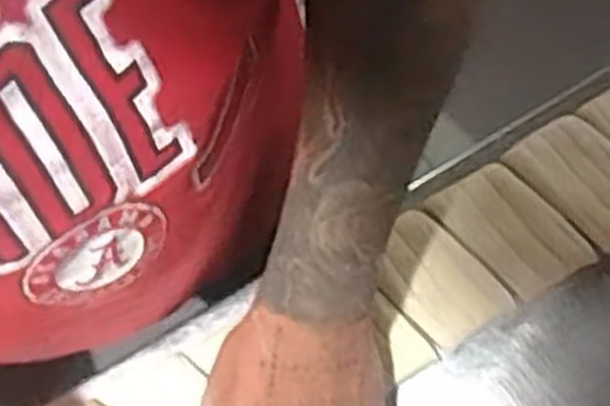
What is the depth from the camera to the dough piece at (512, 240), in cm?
57.8
